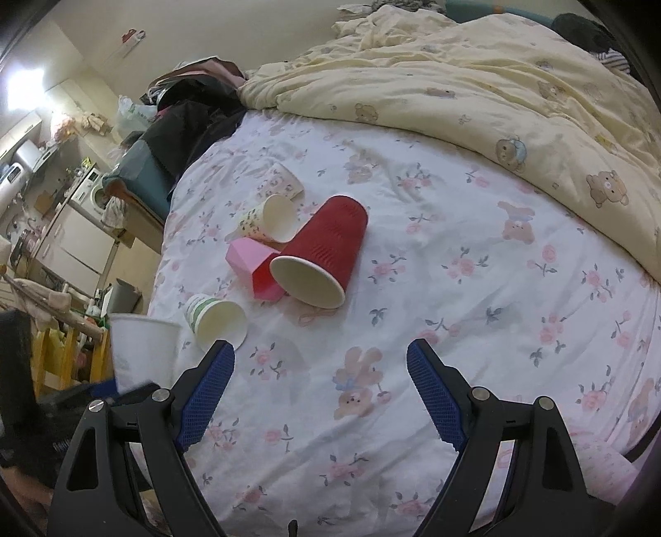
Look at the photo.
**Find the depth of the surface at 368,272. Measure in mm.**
298 millimetres

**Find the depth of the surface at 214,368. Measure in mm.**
94 millimetres

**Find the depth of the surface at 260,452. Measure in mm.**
225 millimetres

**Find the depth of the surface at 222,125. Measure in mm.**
809 millimetres

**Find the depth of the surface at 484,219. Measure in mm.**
256 millimetres

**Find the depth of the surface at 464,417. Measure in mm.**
62 millimetres

